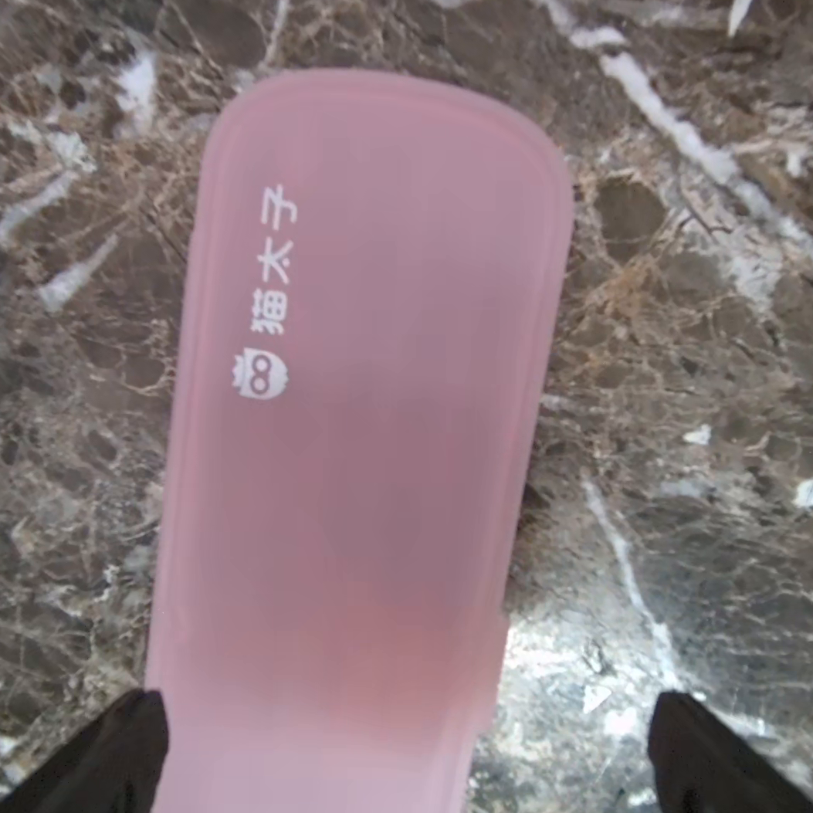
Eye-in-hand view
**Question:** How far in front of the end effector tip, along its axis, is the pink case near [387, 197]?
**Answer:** roughly 4.7 cm

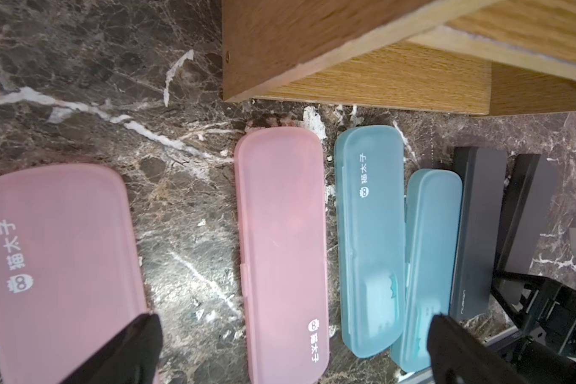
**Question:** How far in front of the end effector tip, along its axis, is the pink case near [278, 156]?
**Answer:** roughly 14.2 cm

